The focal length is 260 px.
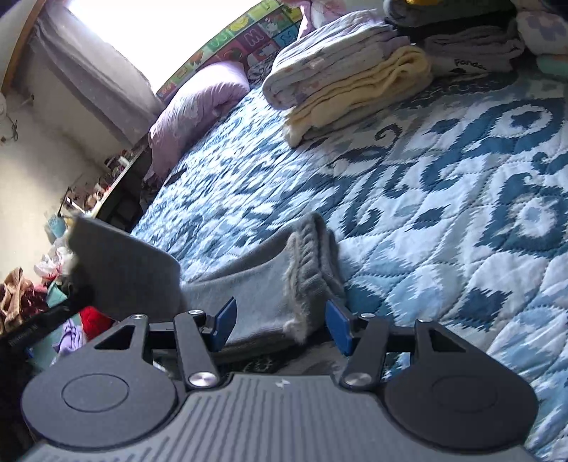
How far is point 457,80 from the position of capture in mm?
264

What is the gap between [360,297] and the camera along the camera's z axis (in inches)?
7.75

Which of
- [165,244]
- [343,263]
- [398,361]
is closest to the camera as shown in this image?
[398,361]

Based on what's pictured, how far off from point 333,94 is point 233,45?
1.45 metres

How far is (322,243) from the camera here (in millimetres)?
220

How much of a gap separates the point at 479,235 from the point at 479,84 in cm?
25.2

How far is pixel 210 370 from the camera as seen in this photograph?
6.1cm

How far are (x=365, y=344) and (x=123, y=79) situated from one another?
2054mm

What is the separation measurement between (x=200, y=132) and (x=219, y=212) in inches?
36.18

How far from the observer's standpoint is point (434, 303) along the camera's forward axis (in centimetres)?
15.3

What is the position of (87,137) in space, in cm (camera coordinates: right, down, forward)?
(-163.2, -87.2, 165.9)

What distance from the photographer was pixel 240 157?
57.3cm

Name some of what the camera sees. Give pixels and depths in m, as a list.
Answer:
- bed (462, 177): 0.190 m

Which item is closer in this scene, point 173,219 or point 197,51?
point 173,219

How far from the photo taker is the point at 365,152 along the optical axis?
303 millimetres

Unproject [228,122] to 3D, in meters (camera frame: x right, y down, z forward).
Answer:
(-0.223, -0.498, 1.016)

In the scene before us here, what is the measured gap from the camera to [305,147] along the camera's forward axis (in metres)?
0.41

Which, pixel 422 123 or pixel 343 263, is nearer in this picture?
pixel 343 263
